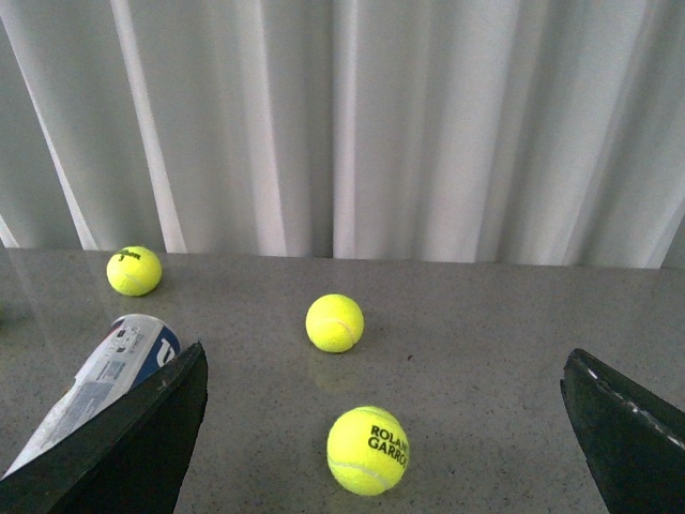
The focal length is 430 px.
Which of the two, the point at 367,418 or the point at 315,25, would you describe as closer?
the point at 367,418

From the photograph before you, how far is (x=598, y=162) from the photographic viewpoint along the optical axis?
0.604 m

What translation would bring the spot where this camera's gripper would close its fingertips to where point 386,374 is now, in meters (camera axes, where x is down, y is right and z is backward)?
(0.104, 0.042, -0.380)

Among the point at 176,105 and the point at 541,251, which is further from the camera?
the point at 541,251

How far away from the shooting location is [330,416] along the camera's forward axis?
1.408 feet

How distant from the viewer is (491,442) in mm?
404

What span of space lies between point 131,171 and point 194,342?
13.12 inches

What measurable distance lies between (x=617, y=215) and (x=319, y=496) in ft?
2.090

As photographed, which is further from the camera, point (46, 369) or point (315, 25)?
point (315, 25)

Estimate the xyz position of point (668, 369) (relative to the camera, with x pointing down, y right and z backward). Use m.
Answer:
(0.126, 0.379, -0.491)

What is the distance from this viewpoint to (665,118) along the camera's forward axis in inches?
23.12

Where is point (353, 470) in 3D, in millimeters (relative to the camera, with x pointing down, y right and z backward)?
(162, 8, -329)

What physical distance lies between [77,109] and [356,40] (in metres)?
0.412

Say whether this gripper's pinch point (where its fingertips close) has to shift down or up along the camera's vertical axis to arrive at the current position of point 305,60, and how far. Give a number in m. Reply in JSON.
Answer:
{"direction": "up", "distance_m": 0.293}

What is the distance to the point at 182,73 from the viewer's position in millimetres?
579

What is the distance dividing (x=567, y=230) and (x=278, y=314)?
1.520 ft

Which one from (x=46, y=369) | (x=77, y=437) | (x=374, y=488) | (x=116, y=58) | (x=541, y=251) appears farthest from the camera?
(x=541, y=251)

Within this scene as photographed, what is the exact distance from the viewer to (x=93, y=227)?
69.8cm

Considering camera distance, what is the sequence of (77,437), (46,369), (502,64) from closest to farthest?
(77,437) → (46,369) → (502,64)

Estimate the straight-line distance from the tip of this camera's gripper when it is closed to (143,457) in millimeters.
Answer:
52

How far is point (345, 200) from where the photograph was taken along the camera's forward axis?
25.65 inches

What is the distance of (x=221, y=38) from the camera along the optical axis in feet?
1.853

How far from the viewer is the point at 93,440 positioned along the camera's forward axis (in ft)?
0.225

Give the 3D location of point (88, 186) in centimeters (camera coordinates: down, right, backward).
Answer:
(-11.8, -40.0, -66.4)

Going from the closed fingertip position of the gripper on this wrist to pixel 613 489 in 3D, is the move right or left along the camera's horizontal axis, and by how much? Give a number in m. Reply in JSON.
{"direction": "right", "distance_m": 0.045}

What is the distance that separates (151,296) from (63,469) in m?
0.593

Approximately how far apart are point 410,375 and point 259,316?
8.48 inches
